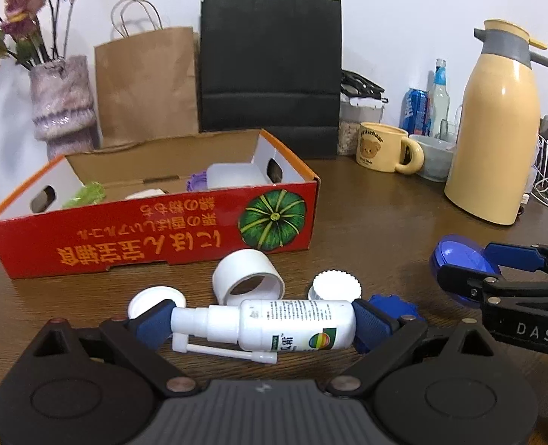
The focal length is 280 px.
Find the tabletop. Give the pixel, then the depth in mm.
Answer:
(360, 223), 318 mm

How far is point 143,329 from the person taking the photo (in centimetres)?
10.0

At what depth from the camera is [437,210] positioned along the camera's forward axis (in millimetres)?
359

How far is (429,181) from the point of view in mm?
464

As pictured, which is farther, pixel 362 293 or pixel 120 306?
pixel 362 293

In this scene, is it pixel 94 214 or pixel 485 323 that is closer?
pixel 485 323

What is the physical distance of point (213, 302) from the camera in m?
0.203

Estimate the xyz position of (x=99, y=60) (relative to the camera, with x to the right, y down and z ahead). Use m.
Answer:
(-0.336, -0.323, 0.405)

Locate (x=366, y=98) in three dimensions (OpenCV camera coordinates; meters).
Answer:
(0.185, -0.246, 0.499)

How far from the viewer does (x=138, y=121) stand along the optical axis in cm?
46.1

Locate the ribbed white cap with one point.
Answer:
[336, 285]

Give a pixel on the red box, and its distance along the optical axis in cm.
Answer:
(146,227), 21.0 cm

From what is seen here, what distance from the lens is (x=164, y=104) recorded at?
456mm

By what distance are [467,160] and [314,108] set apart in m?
0.283

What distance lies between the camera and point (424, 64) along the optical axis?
0.594 meters

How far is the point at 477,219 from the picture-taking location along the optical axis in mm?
341

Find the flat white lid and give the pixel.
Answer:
(153,302)

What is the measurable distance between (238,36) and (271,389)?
0.497 m

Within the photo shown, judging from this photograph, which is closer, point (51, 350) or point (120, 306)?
point (51, 350)

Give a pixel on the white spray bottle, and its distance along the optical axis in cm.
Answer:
(266,326), 12.5 cm

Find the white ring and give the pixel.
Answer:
(247, 277)

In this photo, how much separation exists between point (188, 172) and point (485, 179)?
45.0cm

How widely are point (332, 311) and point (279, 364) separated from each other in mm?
59
